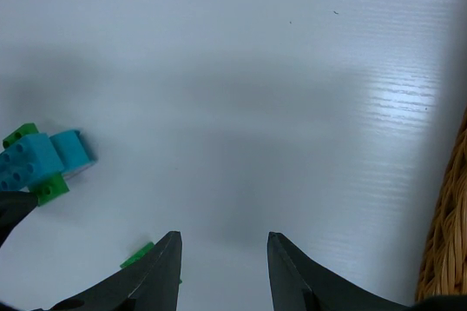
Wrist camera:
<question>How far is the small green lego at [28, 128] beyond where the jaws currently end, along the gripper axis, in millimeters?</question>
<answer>Around 135 mm forward.</answer>
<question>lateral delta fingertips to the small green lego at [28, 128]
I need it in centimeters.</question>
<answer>About 15.9 cm to the left, I think.</answer>
